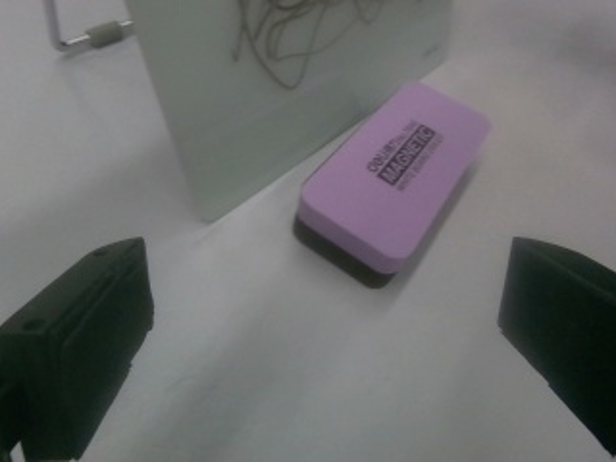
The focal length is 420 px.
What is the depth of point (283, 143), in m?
0.20
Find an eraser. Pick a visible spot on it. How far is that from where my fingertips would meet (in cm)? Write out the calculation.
Where the fingertips would meet: pixel (318, 258), depth ≈ 11.4 cm
Eraser: pixel (374, 193), depth ≈ 17.1 cm
Ahead = object depth − fingertip depth = 17.1 − 11.4 = 5.7 cm
Right of the fingertips ≈ 2.8 cm
Down from the fingertips ≈ -2.3 cm
Total distance = √(ahead² + right² + down²) = √(5.7² + 2.8² + (-2.3)²) = 6.8 cm
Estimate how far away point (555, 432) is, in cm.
15.7
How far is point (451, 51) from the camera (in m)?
0.29
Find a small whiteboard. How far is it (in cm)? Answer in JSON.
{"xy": [276, 70], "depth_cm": 17.7}
